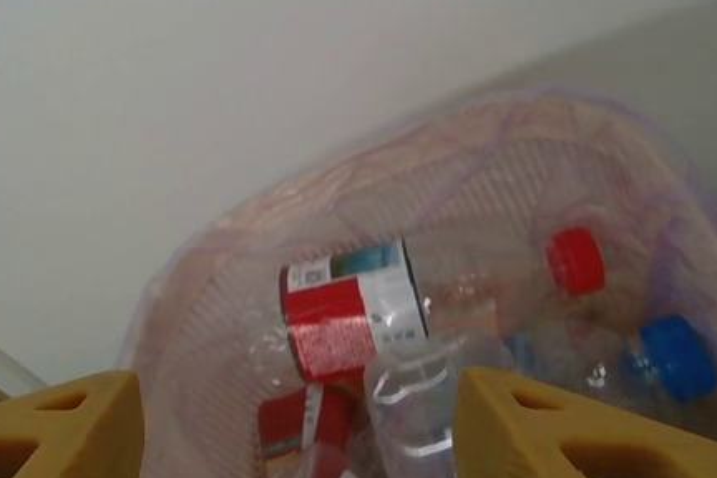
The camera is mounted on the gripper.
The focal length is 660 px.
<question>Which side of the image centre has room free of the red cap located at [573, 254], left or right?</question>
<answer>left</answer>
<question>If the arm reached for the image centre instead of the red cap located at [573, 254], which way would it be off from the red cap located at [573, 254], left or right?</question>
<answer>left</answer>
